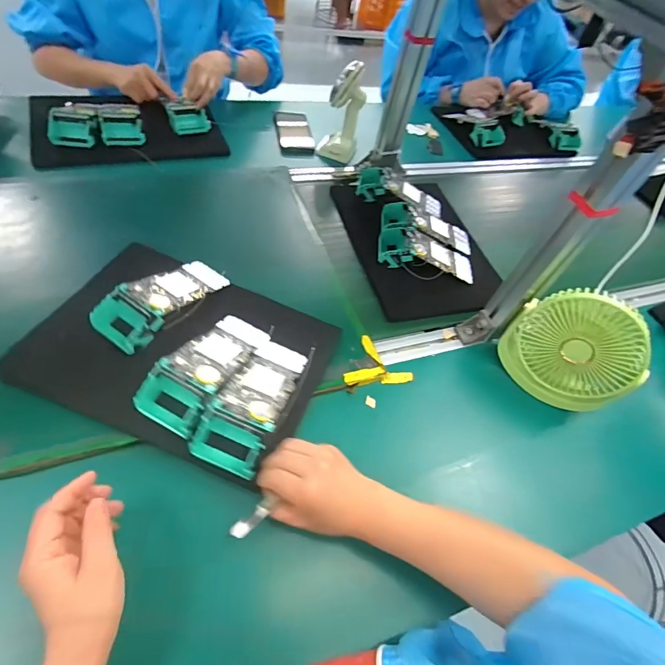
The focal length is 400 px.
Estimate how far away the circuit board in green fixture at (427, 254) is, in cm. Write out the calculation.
Endpoints: (378, 246), (471, 266)
Physical size: about 16.8 cm
Size in pixels = sqrt((471 - 378)^2 + (266 - 246)^2) = 95 px
Distance from the camera = focal length * physical size / size in pixels = 400 * 16.8 / 95 = 70.7 cm
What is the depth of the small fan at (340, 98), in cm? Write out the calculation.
Endpoints: (358, 60), (332, 162)
Physical size: about 21.6 cm
Size in pixels = sqrt((358 - 332)^2 + (162 - 60)^2) = 105 px
Distance from the camera = focal length * physical size / size in pixels = 400 * 21.6 / 105 = 82.3 cm
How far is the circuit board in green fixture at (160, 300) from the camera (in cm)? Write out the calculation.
Endpoints: (102, 336), (203, 263)
Physical size: about 16.4 cm
Size in pixels = sqrt((203 - 102)^2 + (336 - 263)^2) = 125 px
Distance from the camera = focal length * physical size / size in pixels = 400 * 16.4 / 125 = 52.5 cm
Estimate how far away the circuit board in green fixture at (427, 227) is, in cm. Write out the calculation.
Endpoints: (382, 211), (469, 240)
Physical size: about 17.4 cm
Size in pixels = sqrt((469 - 382)^2 + (240 - 211)^2) = 92 px
Distance from the camera = focal length * physical size / size in pixels = 400 * 17.4 / 92 = 75.7 cm
